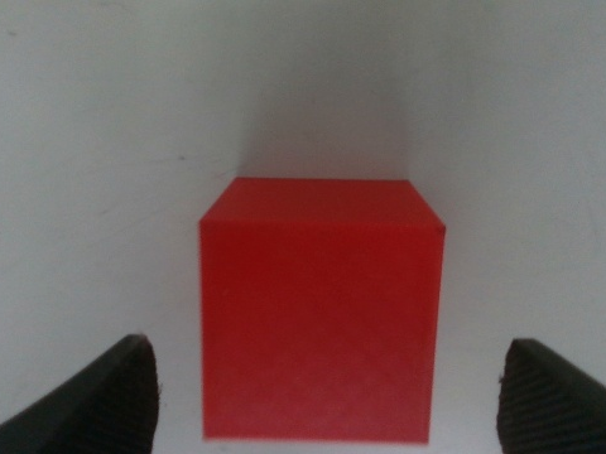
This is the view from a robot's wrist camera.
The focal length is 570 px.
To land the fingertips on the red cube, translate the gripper 0.0 inches left, 0.8 inches up and 0.1 inches back.
